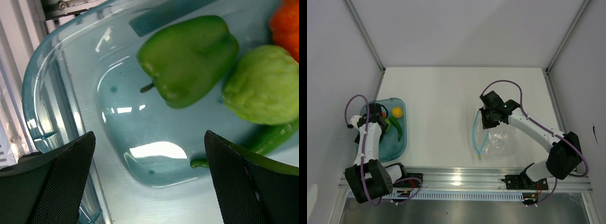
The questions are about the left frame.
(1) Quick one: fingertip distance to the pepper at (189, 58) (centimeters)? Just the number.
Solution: 7.1
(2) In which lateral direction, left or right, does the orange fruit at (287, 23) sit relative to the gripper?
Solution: right
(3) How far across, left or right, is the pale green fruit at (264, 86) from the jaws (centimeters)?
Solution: right: 10.1
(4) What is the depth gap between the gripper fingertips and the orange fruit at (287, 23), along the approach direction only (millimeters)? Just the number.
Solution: 94
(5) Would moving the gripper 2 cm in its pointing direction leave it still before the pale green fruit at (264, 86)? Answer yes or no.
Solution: yes
